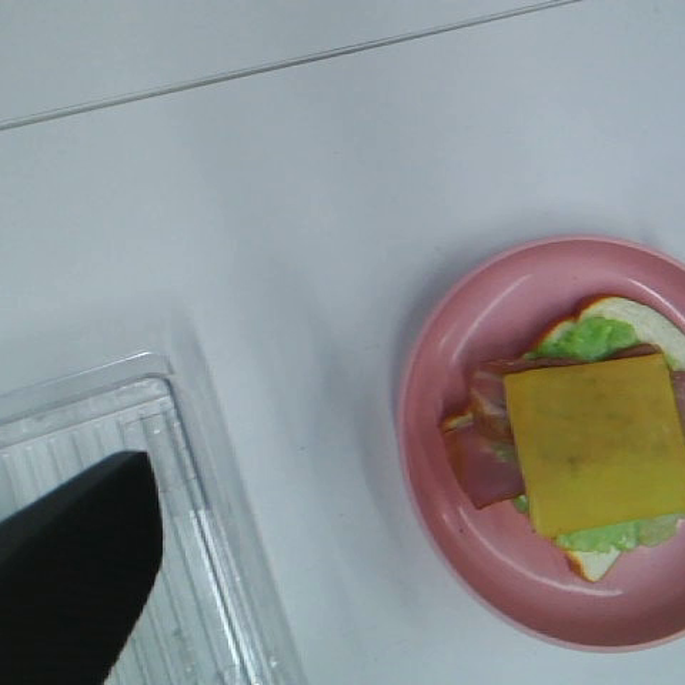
Camera's-eye view: which sideways move, right or left, would carry the gripper clear of the yellow cheese slice near <595, 427>?
Options: right | left

left

With the gripper at the image centre, which of its sides is more likely to bump the yellow cheese slice near <595, 427>, right or left?
Options: left | right

right

With sorted(objs, key=lambda o: -o.x), would the plate near <662, 591> appear after or before a detection at the image's centre column?
Options: after | before

before

